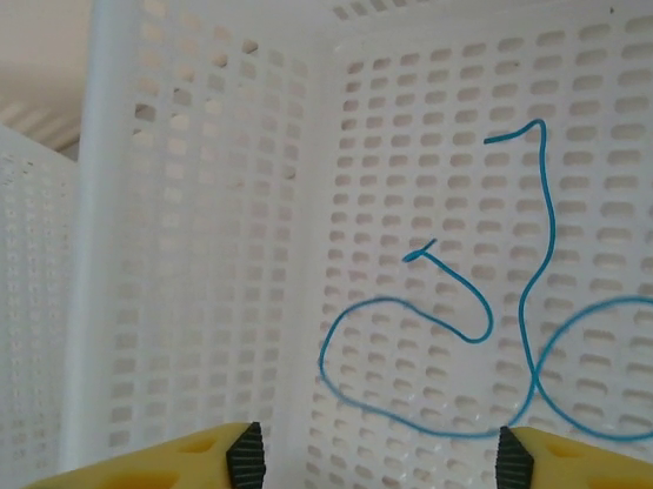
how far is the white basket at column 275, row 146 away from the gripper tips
172 mm
